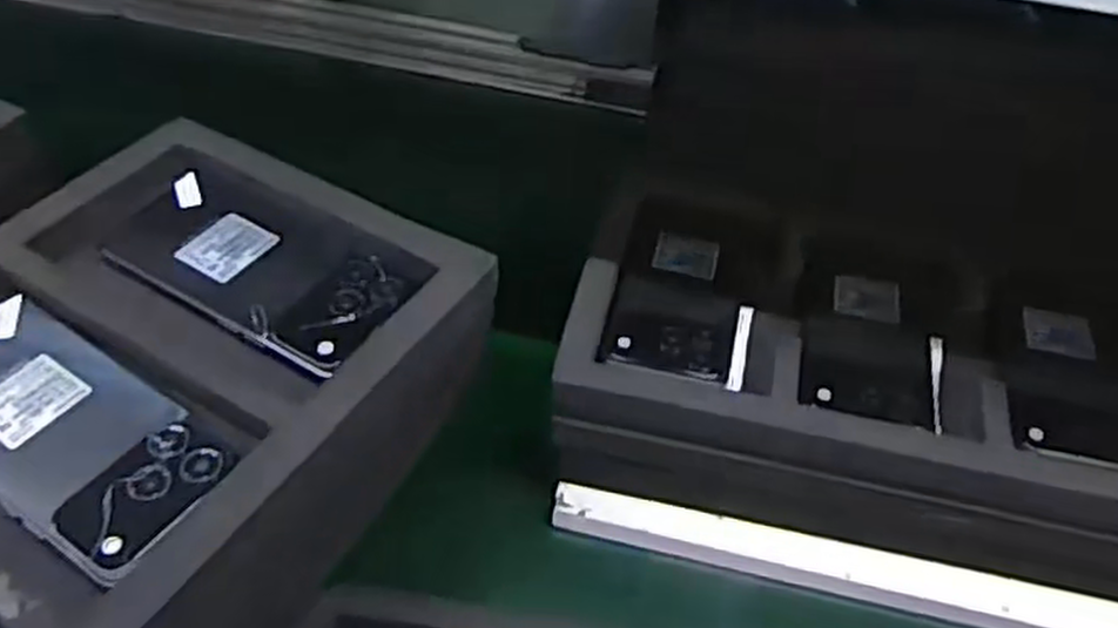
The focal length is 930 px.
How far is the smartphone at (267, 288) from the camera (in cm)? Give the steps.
Edges: (153, 199), (380, 326)
Actual size across the line of sight ≈ 12.9 cm
Size in the image = sqrt((380 - 153)^2 + (326 - 199)^2) = 260 px
Distance from the camera = focal length * actual size / size in the image = 930 * 12.9 / 260 = 46.1 cm
